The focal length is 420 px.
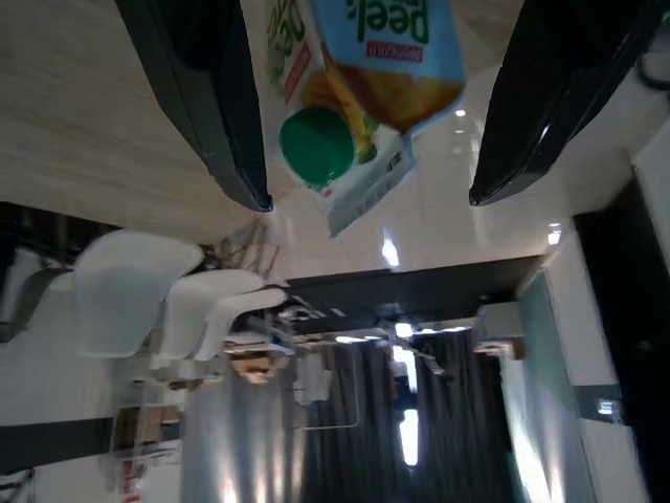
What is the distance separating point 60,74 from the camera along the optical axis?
399 mm

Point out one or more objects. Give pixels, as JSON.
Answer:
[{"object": "green screw cap", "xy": [317, 149]}]

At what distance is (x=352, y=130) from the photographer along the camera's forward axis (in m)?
0.129

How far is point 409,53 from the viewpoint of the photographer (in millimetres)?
130

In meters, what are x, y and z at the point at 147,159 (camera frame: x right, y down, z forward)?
(-0.246, -0.129, 0.539)

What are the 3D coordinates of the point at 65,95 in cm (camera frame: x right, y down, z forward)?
(-27.8, -16.7, 42.4)

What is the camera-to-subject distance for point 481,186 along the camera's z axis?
0.335 ft

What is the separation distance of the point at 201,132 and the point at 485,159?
0.215 feet

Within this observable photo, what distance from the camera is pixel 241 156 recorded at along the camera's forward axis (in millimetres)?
82

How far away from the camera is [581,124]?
0.076 m

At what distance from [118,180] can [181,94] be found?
1.943ft

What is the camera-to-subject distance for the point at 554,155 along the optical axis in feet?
0.272

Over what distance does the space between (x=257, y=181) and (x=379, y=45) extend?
64mm

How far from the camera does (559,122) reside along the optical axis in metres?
0.074

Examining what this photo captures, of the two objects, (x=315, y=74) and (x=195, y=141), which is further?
(x=315, y=74)

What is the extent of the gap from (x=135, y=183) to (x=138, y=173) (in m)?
0.032
